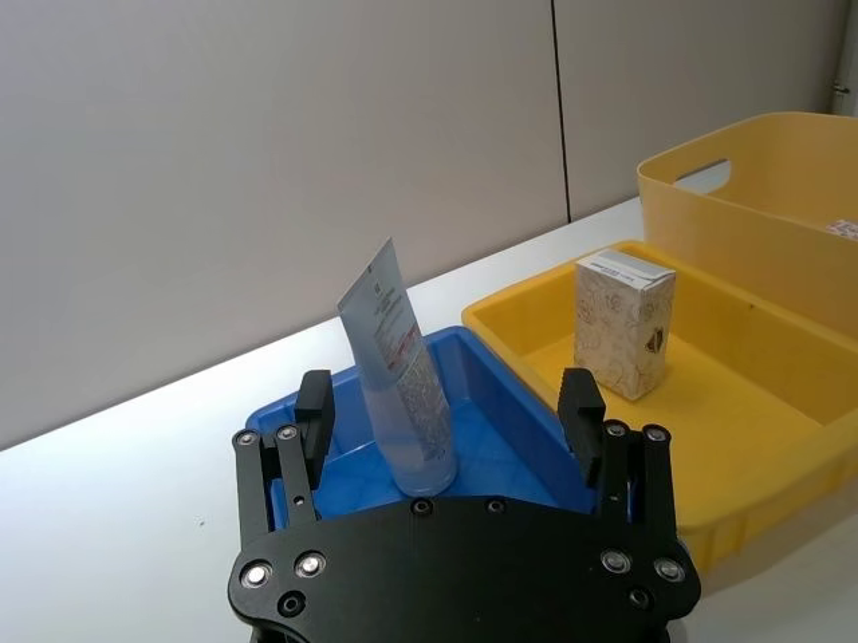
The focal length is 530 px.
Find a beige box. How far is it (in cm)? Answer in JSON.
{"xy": [624, 300], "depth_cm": 34.8}
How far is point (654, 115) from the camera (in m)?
0.619
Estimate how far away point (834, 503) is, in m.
0.302
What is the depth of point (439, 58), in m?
0.490
